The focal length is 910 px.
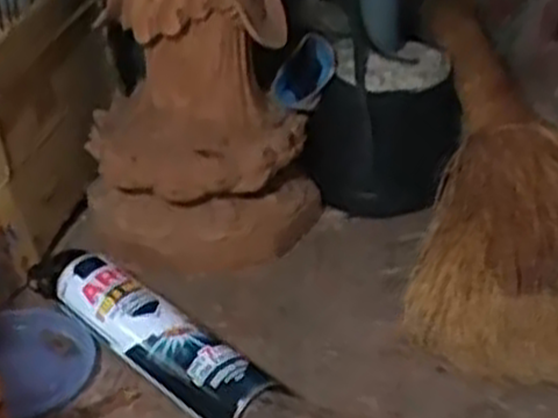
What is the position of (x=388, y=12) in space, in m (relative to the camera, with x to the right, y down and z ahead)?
(0.106, -0.191, 0.900)

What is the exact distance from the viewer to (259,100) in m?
0.906

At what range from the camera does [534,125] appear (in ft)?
2.760

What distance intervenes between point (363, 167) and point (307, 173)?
66 mm

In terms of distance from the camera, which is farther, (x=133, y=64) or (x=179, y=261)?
(x=133, y=64)

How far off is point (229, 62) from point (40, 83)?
18.6 cm

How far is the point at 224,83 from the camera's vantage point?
87.6 centimetres

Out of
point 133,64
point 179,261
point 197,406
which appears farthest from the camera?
point 133,64

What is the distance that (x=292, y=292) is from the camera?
2.816 feet

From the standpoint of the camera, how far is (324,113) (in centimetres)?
90.2

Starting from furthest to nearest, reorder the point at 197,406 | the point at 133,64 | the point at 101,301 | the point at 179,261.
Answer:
the point at 133,64
the point at 179,261
the point at 101,301
the point at 197,406

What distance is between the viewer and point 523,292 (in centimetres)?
77.3

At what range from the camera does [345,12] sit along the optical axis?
0.923 metres

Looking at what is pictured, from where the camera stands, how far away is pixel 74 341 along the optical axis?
31.44 inches

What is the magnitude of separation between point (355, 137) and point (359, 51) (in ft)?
0.271

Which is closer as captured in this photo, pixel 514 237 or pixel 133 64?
pixel 514 237

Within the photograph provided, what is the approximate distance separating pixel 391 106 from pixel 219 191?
0.180 meters

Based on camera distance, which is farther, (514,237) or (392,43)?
(392,43)

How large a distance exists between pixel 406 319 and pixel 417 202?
0.155 m

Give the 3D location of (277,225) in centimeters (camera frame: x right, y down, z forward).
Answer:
(-0.2, 1.7, 90.8)

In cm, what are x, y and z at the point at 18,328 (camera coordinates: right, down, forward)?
(-23.2, 10.6, 79.8)

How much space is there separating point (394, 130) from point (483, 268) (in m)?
0.168

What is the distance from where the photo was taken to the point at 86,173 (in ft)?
3.135
